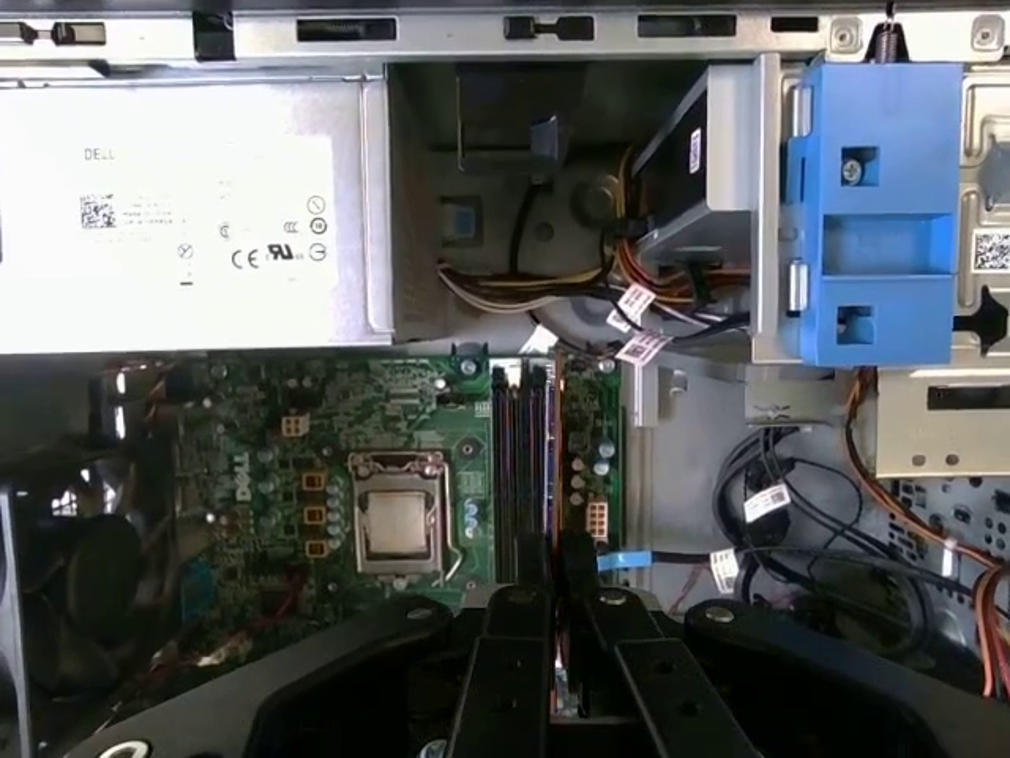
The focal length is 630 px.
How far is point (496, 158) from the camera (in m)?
0.184
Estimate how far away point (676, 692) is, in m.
0.083
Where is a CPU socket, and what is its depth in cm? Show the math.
Position in the image: (401, 488)
Edges: (397, 452), (397, 574)
Size in pixels = 574 - 452 = 122 px
Real size ≈ 6.6 cm
Distance from the camera = focal length * real size / size in pixels = 630 * 6.6 / 122 = 34.1 cm
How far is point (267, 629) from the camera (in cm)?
34.2
